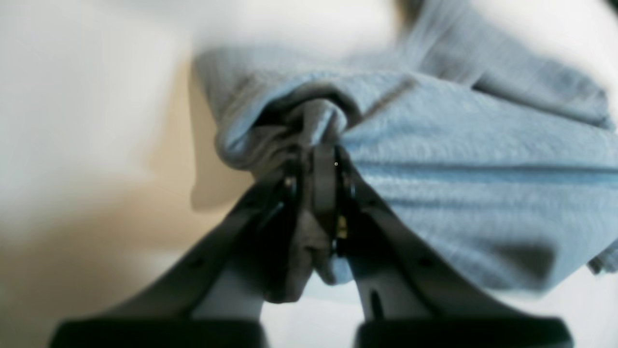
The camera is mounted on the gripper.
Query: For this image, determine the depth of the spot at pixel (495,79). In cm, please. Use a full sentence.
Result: The spot at pixel (495,79) appears at a camera distance of 22.0 centimetres.
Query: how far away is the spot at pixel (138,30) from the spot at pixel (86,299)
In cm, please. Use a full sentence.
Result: Between the spot at pixel (86,299) and the spot at pixel (138,30), the distance is 19.0 centimetres.
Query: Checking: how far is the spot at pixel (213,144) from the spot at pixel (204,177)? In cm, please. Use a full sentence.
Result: The spot at pixel (213,144) and the spot at pixel (204,177) are 2.5 centimetres apart.
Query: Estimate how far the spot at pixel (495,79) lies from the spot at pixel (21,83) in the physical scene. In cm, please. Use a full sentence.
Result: The distance separating the spot at pixel (21,83) and the spot at pixel (495,79) is roughly 35.7 centimetres.
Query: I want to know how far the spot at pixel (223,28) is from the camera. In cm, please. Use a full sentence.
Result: The range from the camera to the spot at pixel (223,28) is 20.5 centimetres.
